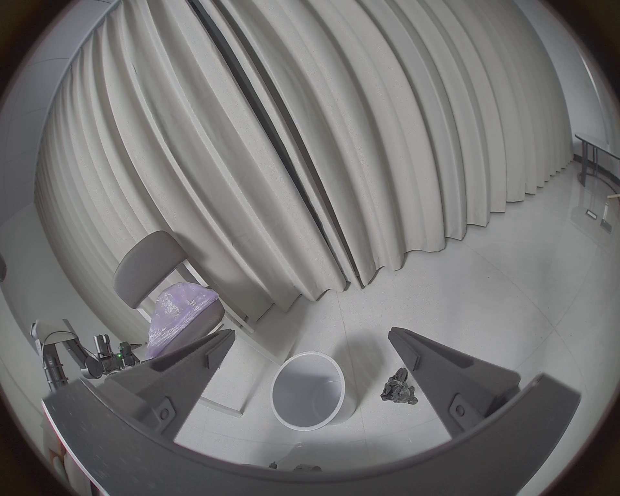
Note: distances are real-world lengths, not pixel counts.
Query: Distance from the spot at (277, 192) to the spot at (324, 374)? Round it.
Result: About 74 cm
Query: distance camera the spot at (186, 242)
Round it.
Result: About 73 cm
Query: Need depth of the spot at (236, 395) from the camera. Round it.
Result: About 62 cm
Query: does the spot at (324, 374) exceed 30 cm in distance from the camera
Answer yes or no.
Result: Yes
